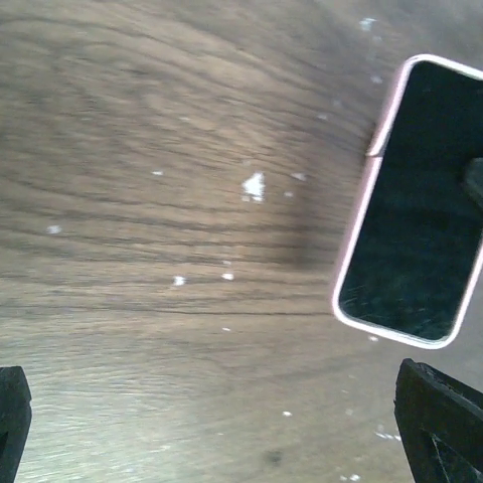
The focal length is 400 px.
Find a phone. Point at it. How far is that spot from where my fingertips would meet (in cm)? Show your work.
Where the fingertips would meet: at (211, 388), depth ≈ 9.5 cm
Phone: at (417, 242), depth ≈ 21.3 cm
Ahead = object depth - fingertip depth = 21.3 - 9.5 = 11.8 cm
Right of the fingertips ≈ 11.2 cm
Down from the fingertips ≈ -3.6 cm
Distance = √(ahead² + right² + down²) = √(11.8² + 11.2² + (-3.6)²) = 16.7 cm
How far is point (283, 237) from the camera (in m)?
0.26
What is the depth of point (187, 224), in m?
0.21
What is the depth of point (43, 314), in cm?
16.8
